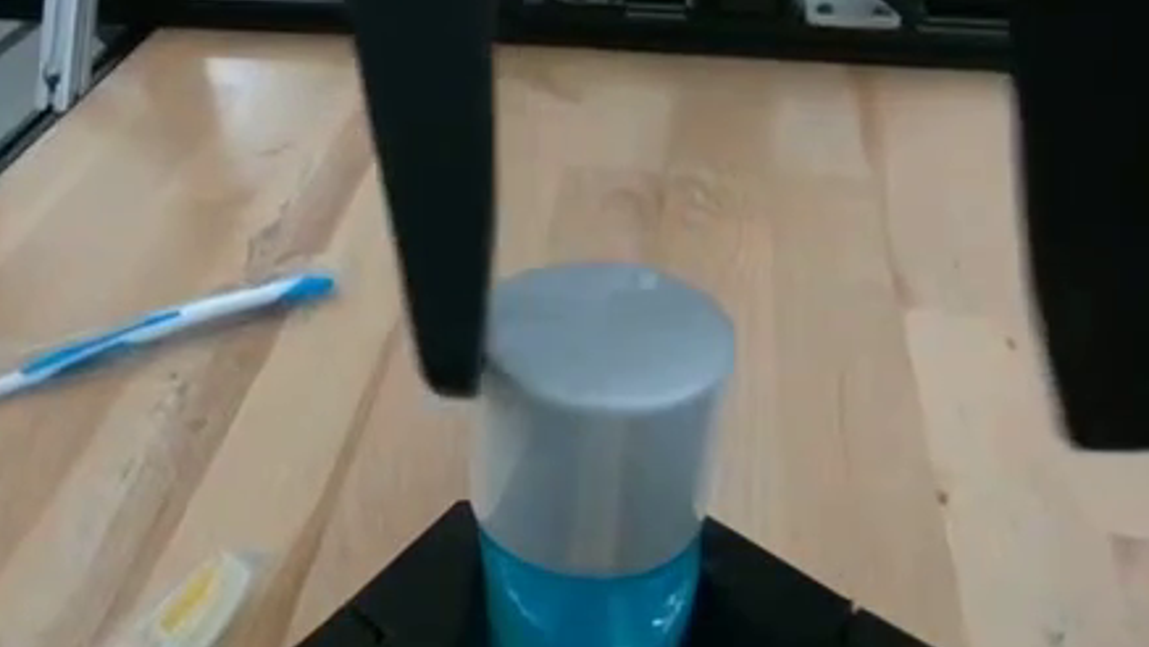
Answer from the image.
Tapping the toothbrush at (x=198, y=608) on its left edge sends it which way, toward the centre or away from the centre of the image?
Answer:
toward the centre
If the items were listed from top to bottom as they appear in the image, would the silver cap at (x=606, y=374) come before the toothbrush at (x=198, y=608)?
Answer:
yes
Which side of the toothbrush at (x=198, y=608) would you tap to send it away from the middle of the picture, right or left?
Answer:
right
